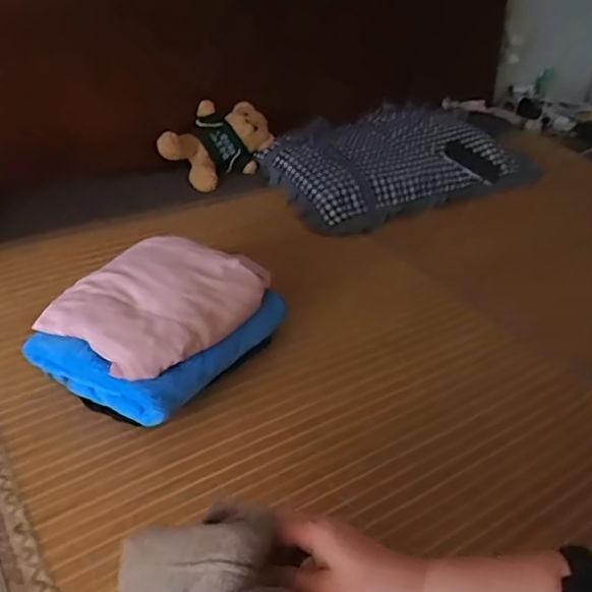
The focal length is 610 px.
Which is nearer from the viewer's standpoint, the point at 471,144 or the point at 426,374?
the point at 426,374

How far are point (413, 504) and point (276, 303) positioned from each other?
1.226 ft

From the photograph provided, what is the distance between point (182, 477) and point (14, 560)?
0.680 feet

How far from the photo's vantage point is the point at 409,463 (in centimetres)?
82.1

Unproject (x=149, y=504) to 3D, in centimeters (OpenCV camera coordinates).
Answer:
(-18.2, 25.7, 75.5)

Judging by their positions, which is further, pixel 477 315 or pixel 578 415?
pixel 477 315

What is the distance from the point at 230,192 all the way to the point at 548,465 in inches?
34.60

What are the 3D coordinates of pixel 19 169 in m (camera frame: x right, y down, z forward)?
(-0.676, -0.310, 1.493)

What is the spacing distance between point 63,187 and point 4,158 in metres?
0.148

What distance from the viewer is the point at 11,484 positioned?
0.774 m

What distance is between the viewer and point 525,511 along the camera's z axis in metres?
0.770

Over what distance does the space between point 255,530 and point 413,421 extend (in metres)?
0.492

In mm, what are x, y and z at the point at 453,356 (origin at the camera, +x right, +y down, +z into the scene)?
(255, 98, 990)

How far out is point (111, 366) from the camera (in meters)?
0.813

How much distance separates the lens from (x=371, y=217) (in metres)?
1.310

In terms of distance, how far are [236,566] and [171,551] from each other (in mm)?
61

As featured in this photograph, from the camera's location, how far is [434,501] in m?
0.778

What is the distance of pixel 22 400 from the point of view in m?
0.881

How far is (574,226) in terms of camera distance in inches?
57.73

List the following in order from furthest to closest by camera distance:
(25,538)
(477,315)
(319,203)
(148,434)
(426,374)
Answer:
(319,203) → (477,315) → (426,374) → (148,434) → (25,538)

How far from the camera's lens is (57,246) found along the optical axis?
3.783ft

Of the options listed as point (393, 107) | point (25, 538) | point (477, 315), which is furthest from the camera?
point (393, 107)

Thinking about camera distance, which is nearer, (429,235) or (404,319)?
(404,319)
